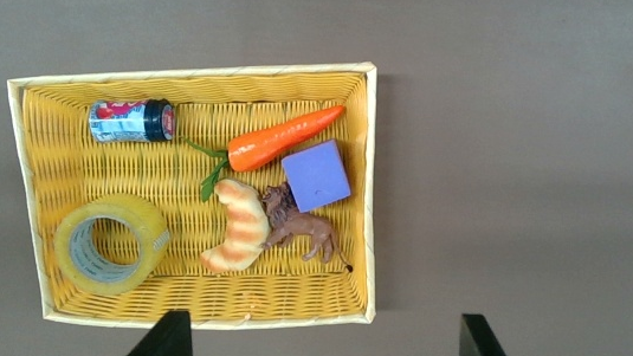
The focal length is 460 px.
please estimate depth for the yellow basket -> 557 mm
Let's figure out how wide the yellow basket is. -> 380 mm
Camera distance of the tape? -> 532 mm
